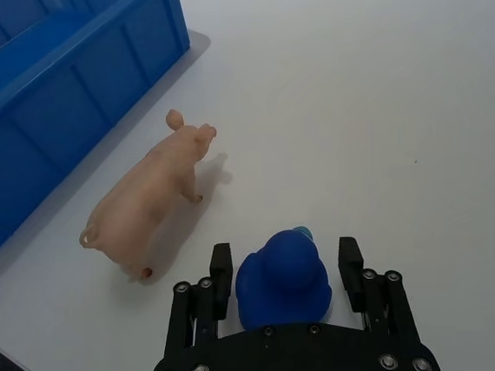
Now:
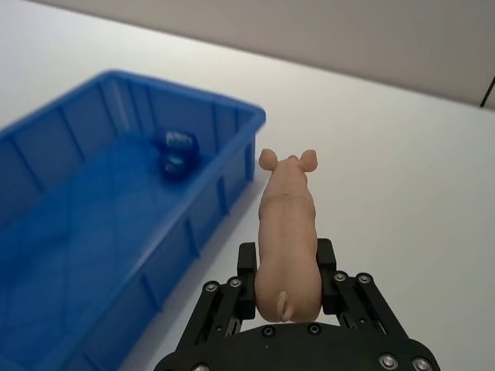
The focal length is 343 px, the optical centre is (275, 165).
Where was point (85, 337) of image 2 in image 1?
out of view
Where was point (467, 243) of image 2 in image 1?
[413, 107]
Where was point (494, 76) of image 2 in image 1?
out of view
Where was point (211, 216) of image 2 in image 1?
[125, 82]
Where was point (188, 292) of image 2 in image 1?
[100, 157]
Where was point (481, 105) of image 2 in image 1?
out of view
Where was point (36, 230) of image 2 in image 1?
out of view
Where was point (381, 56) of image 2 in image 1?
out of view
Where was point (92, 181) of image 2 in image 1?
[18, 59]
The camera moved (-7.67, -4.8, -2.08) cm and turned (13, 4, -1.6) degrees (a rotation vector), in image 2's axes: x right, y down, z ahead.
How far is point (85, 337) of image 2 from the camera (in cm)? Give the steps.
In image 1: out of view, so can't triangulate
Depth by eye ≈ 15.6 cm
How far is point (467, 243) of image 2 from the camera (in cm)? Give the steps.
In image 1: (413, 107)
Lens distortion: small
With the camera's turn undone = (413, 107) rotated by (-13, -4, 1.6) degrees = (385, 189)
Parallax in x = 385 − 467 = -82 px
Pixels from centre = 385 − 275 = 110 px
Depth = (focal length × move right − pixels from centre × move ahead) / parallax = (343 × (-7.67) − 110 × (-2.08)) / (-82) = (-2630.81 − (-228.8)) / (-82) = -2402.01 / (-82) = 29.3 cm
